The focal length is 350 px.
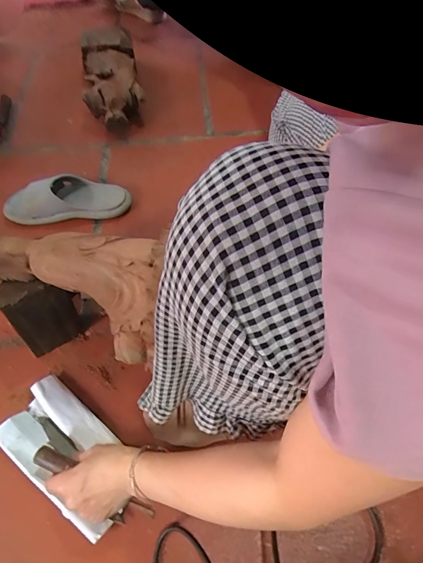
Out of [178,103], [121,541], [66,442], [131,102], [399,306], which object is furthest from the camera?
[178,103]

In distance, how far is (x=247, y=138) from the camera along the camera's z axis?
3.075 feet

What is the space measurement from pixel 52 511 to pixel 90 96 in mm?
916

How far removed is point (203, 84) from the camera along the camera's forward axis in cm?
105.8

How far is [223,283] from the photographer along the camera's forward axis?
16.8 cm

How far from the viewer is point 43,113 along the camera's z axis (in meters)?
1.102

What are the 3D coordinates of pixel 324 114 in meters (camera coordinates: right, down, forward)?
(0.198, -0.294, 0.623)

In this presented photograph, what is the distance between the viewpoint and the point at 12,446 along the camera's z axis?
48.3 cm

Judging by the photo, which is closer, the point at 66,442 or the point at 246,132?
the point at 66,442

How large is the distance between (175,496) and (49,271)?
0.288 m

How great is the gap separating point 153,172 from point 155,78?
0.444 m

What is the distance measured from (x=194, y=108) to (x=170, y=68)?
197 mm

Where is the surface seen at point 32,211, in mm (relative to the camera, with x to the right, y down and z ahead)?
(-373, -147, 739)

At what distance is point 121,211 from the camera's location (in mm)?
768

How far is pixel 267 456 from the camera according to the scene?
0.287m

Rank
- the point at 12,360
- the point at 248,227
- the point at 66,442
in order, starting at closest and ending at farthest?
1. the point at 248,227
2. the point at 66,442
3. the point at 12,360

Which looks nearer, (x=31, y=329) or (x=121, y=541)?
(x=121, y=541)

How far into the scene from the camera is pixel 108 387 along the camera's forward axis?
0.557 m

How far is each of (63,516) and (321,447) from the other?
1.352 ft

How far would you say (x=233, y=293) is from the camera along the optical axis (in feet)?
0.563

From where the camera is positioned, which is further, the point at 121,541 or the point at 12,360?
the point at 12,360

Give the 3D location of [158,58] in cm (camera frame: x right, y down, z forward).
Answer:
(-17.2, -72.9, 115.7)

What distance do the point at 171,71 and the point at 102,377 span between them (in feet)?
3.235
